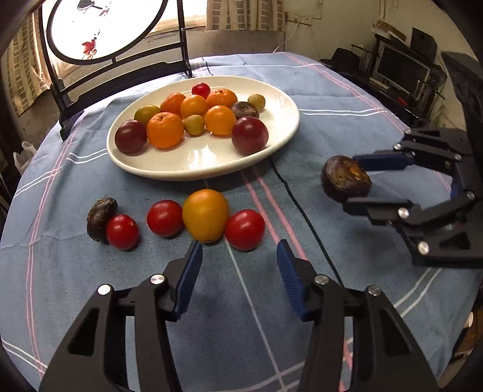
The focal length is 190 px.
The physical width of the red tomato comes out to 27 millimetres.
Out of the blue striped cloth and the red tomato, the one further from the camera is the blue striped cloth.
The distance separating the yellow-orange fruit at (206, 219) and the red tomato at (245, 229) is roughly 28 millimetres.
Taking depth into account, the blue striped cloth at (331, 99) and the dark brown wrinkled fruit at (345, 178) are 295 millimetres apart.
